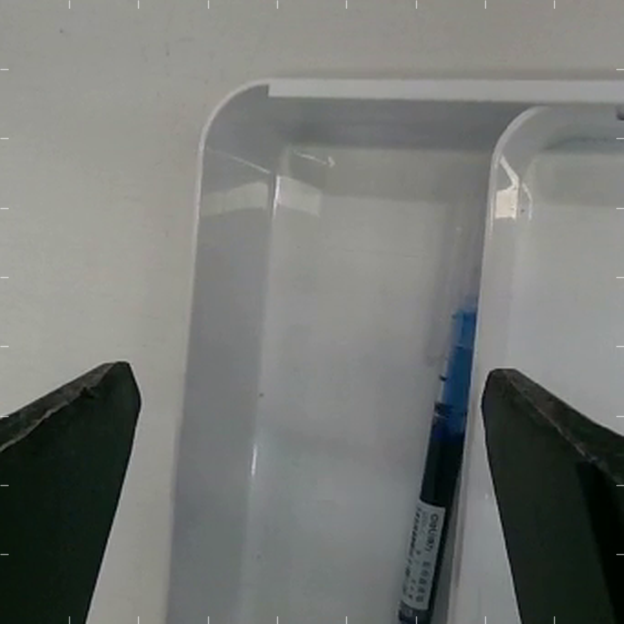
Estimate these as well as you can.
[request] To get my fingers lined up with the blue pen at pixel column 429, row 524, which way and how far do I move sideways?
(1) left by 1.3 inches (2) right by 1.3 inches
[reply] 2
